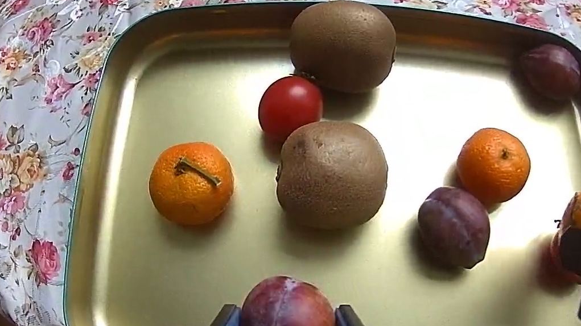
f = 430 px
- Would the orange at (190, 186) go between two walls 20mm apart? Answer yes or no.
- No.
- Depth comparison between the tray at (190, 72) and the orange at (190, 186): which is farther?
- The tray.
